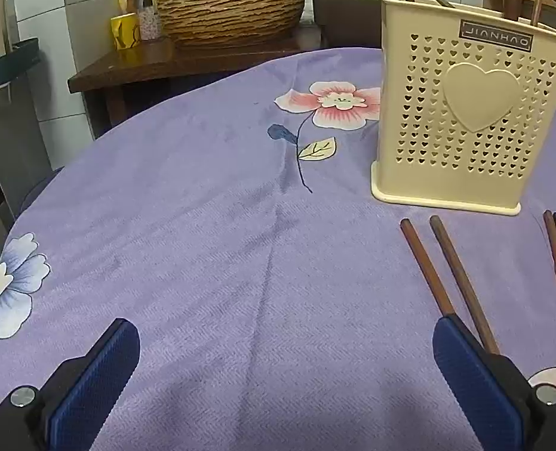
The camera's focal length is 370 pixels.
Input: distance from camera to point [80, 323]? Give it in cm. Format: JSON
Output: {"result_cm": 19.5}
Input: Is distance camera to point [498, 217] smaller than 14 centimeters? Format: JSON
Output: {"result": false}
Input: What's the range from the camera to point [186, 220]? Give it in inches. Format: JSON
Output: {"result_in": 10.5}
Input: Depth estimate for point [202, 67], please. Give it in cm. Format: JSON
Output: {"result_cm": 73.3}
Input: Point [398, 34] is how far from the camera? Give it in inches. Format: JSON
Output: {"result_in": 7.7}
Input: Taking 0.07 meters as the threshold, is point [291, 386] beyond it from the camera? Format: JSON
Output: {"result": true}
